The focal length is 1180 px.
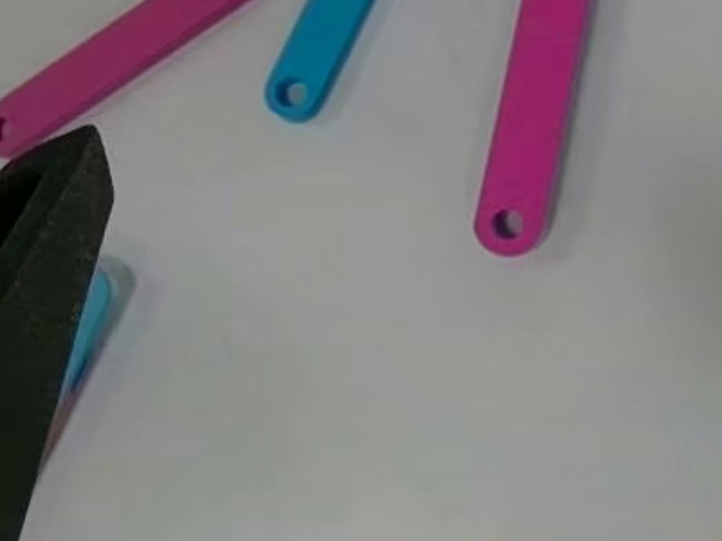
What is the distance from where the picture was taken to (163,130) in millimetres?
390

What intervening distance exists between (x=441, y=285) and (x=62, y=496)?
5.31 inches

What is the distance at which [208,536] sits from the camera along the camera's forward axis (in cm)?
36.5

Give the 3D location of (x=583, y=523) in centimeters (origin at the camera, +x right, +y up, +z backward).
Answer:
(6.5, -7.3, -33.8)

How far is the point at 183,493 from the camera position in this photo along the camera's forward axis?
0.369 m

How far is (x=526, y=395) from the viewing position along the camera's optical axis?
1.141 feet

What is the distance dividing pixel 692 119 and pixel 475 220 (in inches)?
2.89

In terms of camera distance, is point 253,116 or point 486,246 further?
point 253,116

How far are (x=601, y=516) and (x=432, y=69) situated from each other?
14.6 cm

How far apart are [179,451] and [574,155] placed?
15.2cm

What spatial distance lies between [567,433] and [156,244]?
0.472 ft

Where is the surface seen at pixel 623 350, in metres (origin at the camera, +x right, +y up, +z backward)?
(0.078, -0.024, -0.343)

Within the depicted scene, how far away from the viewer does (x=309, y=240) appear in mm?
372

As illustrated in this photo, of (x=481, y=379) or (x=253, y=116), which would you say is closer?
(x=481, y=379)

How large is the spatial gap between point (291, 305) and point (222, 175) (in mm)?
49

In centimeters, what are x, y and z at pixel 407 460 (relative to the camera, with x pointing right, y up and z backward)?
(1.5, -5.6, -35.3)

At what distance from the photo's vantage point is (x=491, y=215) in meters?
0.347

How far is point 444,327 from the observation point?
0.357 metres

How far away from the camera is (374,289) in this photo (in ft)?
1.195

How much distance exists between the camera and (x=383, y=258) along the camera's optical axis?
36.5 centimetres
